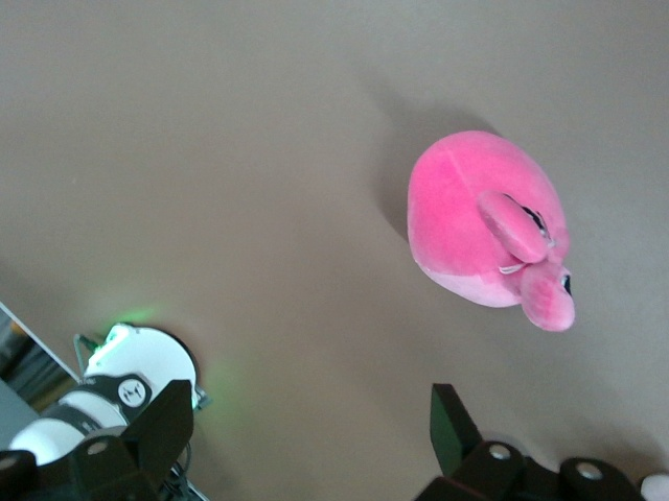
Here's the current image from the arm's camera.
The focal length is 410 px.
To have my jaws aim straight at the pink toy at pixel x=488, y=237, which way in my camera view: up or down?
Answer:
up
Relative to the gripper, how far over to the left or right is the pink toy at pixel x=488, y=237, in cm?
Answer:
13.4 right
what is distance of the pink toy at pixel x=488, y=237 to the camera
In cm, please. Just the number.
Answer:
33.1
